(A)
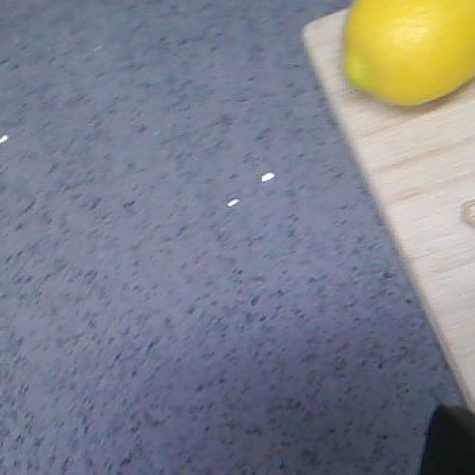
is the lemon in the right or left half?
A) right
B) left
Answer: A)
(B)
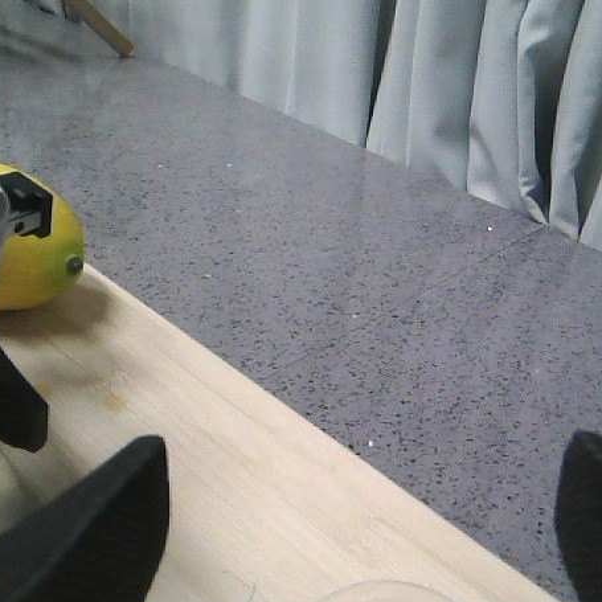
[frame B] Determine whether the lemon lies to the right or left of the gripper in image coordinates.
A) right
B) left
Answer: B)
